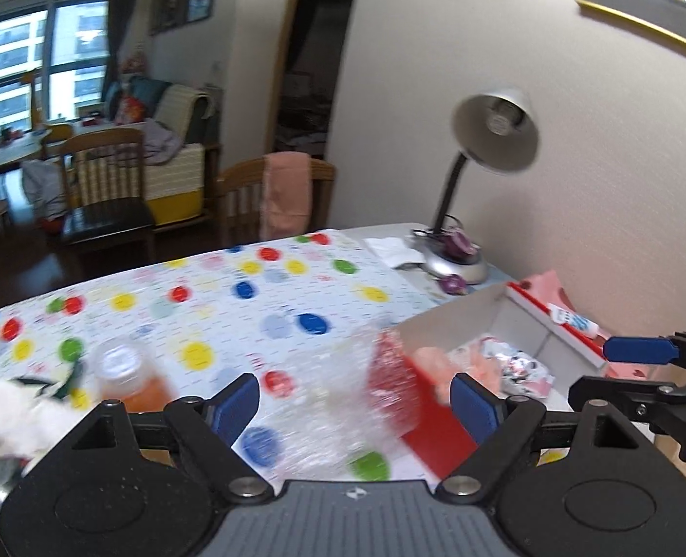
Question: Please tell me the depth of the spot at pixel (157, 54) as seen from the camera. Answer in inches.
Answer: 113.2 inches.

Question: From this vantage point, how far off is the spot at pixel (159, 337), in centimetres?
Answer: 46.8 centimetres.

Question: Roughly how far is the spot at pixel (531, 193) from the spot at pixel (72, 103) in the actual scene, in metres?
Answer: 4.921 metres.

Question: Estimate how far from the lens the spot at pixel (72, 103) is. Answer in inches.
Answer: 125.1 inches.

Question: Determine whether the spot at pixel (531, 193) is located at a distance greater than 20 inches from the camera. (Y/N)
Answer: Y.

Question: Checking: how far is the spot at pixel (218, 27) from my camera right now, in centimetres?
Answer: 176.6 centimetres.

